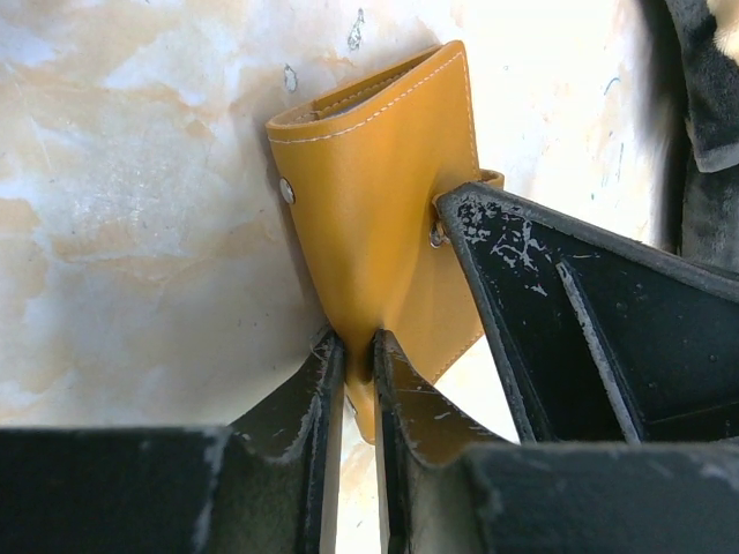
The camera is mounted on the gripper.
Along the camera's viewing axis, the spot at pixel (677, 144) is 37.8cm out.
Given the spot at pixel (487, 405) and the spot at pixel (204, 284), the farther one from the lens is the spot at pixel (487, 405).
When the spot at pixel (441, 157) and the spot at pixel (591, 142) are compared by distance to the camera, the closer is the spot at pixel (441, 157).
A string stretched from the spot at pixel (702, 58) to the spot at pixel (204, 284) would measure 28.2cm.
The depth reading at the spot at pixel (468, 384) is 22.8cm.
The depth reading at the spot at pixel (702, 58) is 26.1cm.
